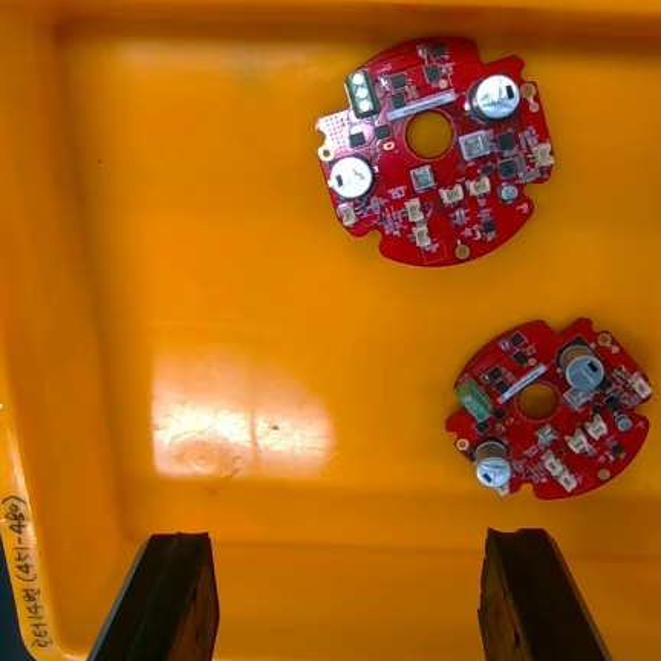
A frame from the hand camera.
**Question:** Would the yellow bin @ (179, 293) appear on the right or left if this photo were shown mirrored? Format: JSON
**Answer:** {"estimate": "right"}

**Question:** Would the test x < width / 2 evaluate to true for the yellow bin @ (179, 293)? Format: JSON
**Answer:** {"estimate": "yes"}

